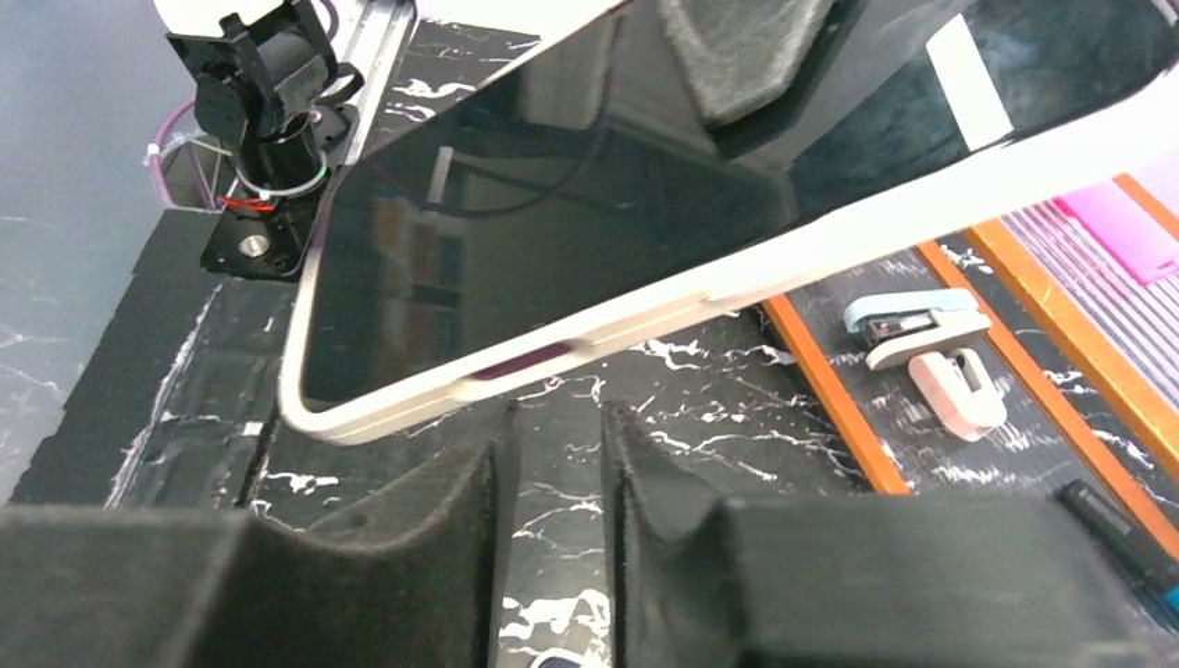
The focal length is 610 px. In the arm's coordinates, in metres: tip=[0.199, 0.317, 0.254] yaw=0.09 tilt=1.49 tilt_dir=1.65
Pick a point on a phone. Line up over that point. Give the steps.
Phone: at (554, 228)
Where the gripper would land: (558, 411)
Error right in the picture ≈ -0.006 m
Error up in the picture ≈ 0.002 m
Picture right, in the arm's axes = (cos(yaw), sin(yaw)) = (cos(0.09), sin(0.09)) = (0.996, 0.090)
Picture up, in the arm's axes = (-sin(yaw), cos(yaw)) = (-0.090, 0.996)
Move = error right × picture right + error up × picture up = -0.006 × (0.996, 0.090) + 0.002 × (-0.090, 0.996) = (-0.006, 0.001) m
New position = tip + move = (0.199, 0.317) + (-0.006, 0.001) = (0.193, 0.318) m
Length of the move = √((-0.006)² + 0.001²) = 0.006 m
Already lined up (within 0.02 m)? 0.006 < 0.02, so yes
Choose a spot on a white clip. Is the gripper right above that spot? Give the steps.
White clip: at (951, 376)
Where the gripper would land: (558, 411)
Error right in the picture ≈ 0.291 m
Error up in the picture ≈ 0.147 m
Picture right, in the arm's axes = (cos(yaw), sin(yaw)) = (cos(0.09), sin(0.09)) = (0.996, 0.090)
Picture up, in the arm's axes = (-sin(yaw), cos(yaw)) = (-0.090, 0.996)
Move = error right × picture right + error up × picture up = 0.291 × (0.996, 0.090) + 0.147 × (-0.090, 0.996) = (0.277, 0.173) m
New position = tip + move = (0.199, 0.317) + (0.277, 0.173) = (0.476, 0.490) m
Length of the move = √(0.277² + 0.173²) = 0.327 m
Lined up (within 0.02 m)? 0.327 ≥ 0.02, so no
